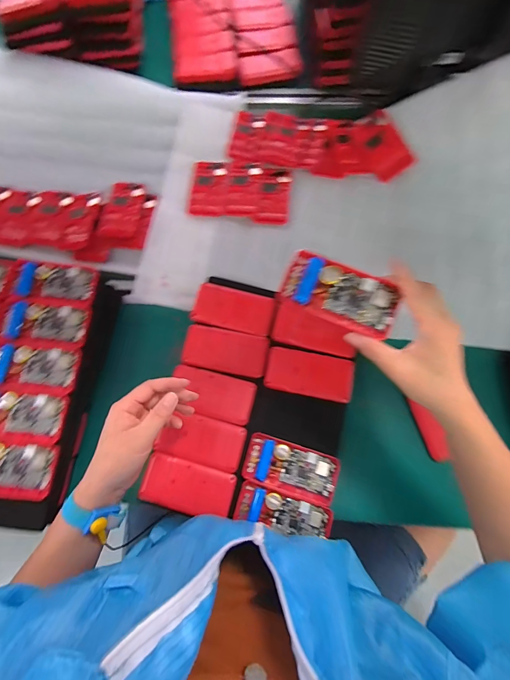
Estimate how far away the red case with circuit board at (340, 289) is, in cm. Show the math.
Opposite edges: (285, 275), (395, 314)
Actual span ~ 12.6 cm
Apparent span = sqrt((395 - 285)**2 + (314 - 275)**2) = 117 px
Focal length ~ 340 px
Depth = focal length * actual span / apparent span = 340 * 12.6 / 117 = 36.6 cm
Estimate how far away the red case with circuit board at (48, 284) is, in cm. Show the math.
Opposite edges: (14, 279), (98, 284)
Actual span ~ 12.2 cm
Apparent span = sqrt((98 - 14)**2 + (284 - 279)**2) = 84 px
Depth = focal length * actual span / apparent span = 340 * 12.2 / 84 = 49.4 cm
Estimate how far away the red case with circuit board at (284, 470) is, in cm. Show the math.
Opposite edges: (246, 453), (337, 484)
Actual span ~ 13.0 cm
Apparent span = sqrt((337 - 246)**2 + (484 - 453)**2) = 96 px
Depth = focal length * actual span / apparent span = 340 * 13.0 / 96 = 46.0 cm
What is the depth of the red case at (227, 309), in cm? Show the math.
Opposite edges: (194, 300), (273, 317)
Actual span ~ 12.2 cm
Apparent span = sqrt((273 - 194)**2 + (317 - 300)**2) = 81 px
Depth = focal length * actual span / apparent span = 340 * 12.2 / 81 = 51.2 cm
